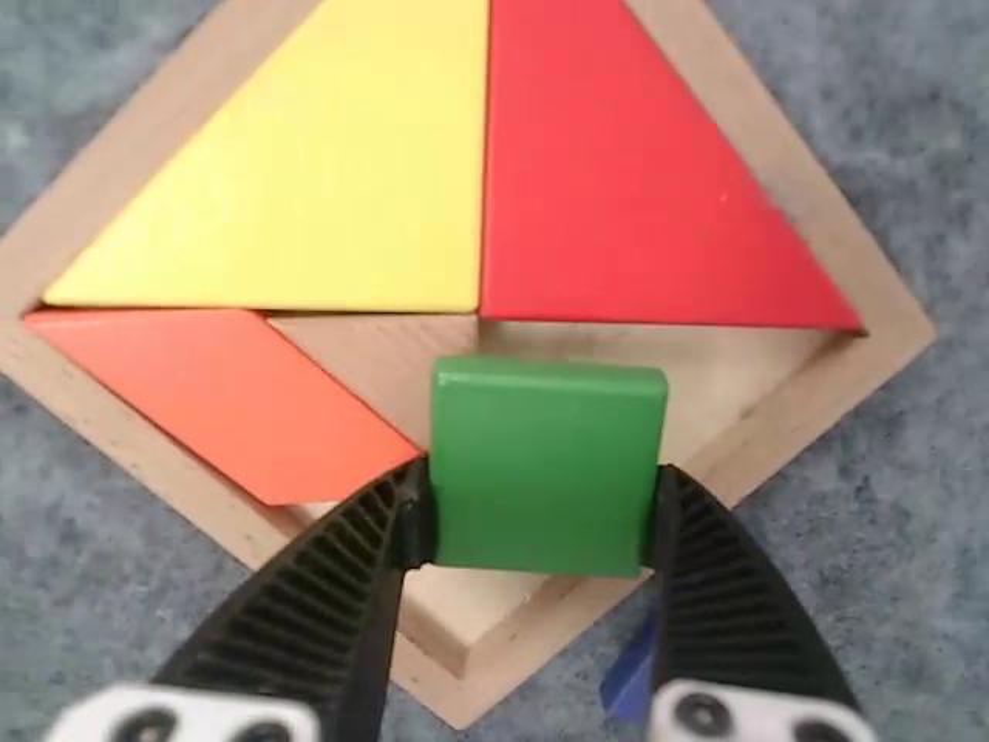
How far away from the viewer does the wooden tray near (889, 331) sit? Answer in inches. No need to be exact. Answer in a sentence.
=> From the lens, the wooden tray near (889, 331) is about 5 inches away.
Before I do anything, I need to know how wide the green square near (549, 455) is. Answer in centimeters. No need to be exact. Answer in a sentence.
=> Width-wise, the green square near (549, 455) comes in at 4 centimeters.
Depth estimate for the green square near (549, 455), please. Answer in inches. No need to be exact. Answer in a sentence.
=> The estimated depth of the green square near (549, 455) from the camera is 4 inches.
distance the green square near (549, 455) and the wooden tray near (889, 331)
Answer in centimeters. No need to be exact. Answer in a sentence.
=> distance from the green square near (549, 455) to the wooden tray near (889, 331) is roughly 7 centimeters
